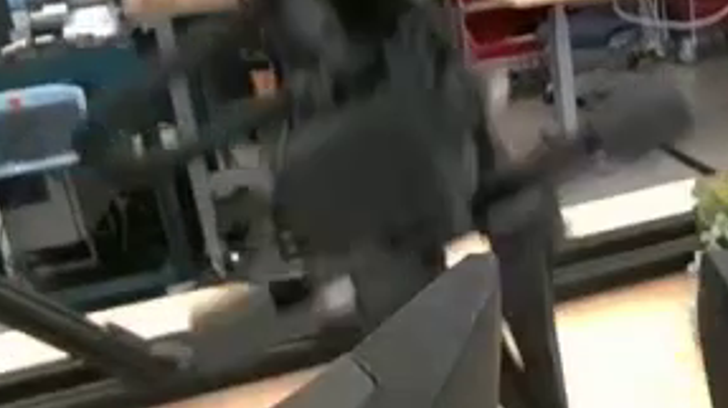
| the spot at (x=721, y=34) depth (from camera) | 3.7 m |
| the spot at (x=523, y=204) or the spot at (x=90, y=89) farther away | the spot at (x=90, y=89) |
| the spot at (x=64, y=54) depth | 2.4 m |
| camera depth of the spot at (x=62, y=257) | 2.8 m |
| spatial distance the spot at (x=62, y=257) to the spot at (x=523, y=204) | 2.7 m |
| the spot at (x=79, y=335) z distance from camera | 0.6 m |
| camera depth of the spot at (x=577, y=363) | 0.5 m |
